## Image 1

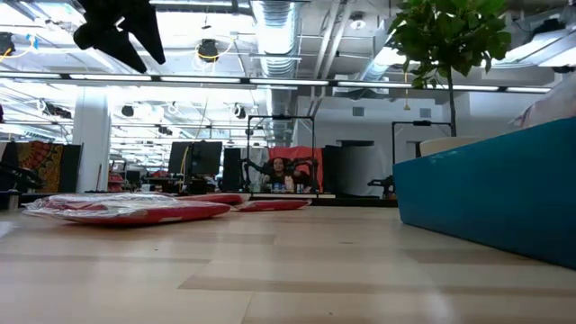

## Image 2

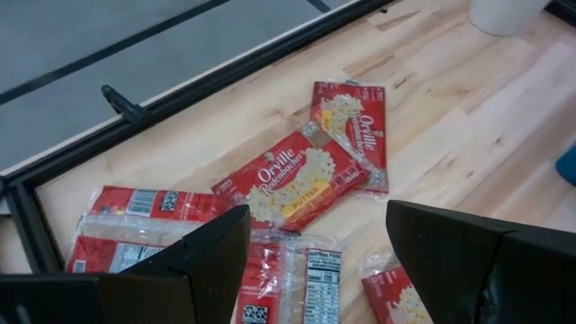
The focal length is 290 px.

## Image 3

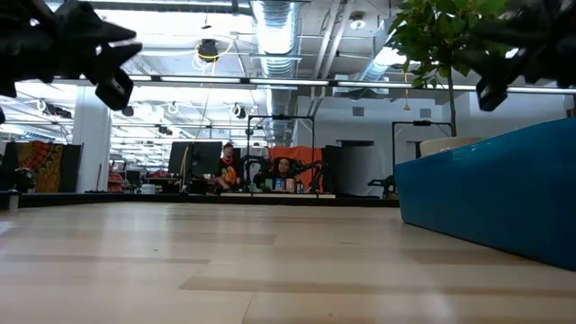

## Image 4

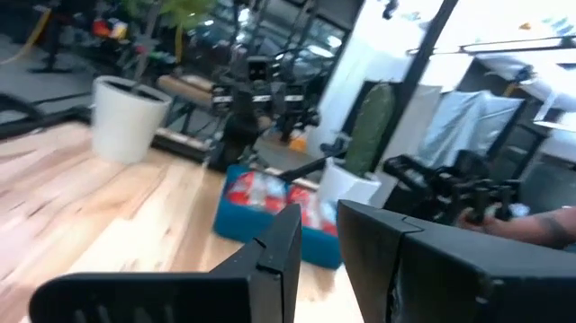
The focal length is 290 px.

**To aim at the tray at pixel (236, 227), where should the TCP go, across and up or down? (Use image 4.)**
Left by 10 centimetres; down by 20 centimetres.

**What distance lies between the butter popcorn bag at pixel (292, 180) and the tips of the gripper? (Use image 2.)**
24 centimetres.

